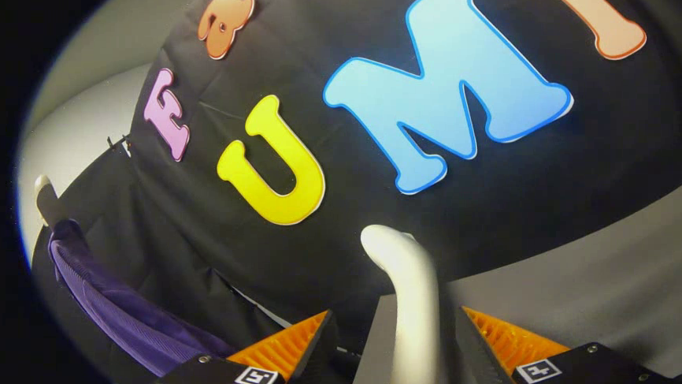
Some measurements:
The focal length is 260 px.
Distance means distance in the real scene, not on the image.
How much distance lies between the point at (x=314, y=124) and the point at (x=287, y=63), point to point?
0.176 m
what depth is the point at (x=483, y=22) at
0.278 m
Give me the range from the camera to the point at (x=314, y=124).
0.535 m
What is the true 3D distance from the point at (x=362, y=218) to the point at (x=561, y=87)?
0.499 m
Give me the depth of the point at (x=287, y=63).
0.499 m
